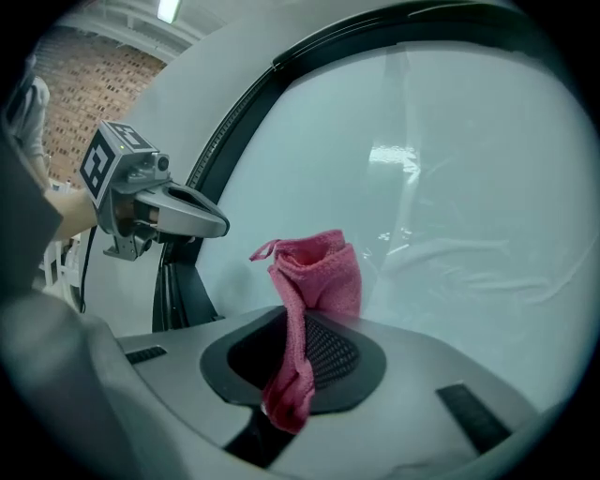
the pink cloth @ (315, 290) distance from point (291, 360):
6.3 centimetres
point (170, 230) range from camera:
11.9 centimetres
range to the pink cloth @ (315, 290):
10.5 centimetres
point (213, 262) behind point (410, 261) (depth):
18.8 centimetres
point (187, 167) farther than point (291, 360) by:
22.9 centimetres
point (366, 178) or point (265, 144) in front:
Point (366, 178)
